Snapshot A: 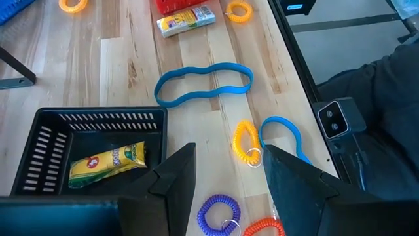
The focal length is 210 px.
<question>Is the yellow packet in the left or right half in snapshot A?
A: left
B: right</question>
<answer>A</answer>
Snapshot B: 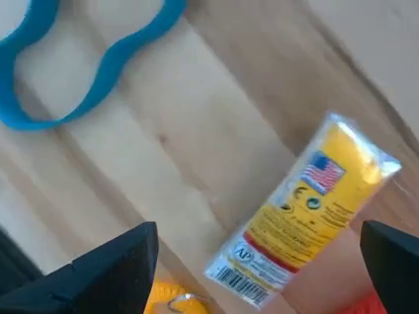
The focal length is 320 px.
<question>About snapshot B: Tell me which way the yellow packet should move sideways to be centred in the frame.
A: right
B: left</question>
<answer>B</answer>
